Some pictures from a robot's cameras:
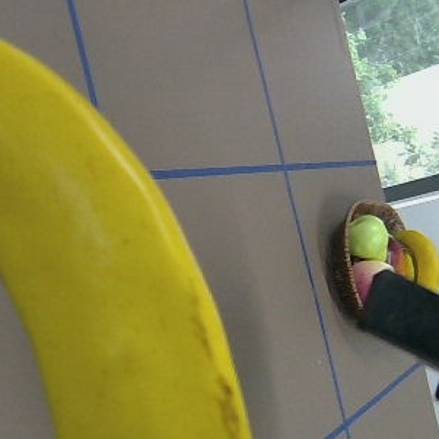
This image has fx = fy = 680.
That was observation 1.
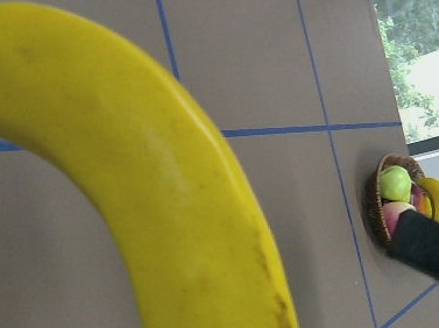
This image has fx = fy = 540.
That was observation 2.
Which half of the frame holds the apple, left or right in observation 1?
right
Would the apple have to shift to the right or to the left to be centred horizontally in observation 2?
left
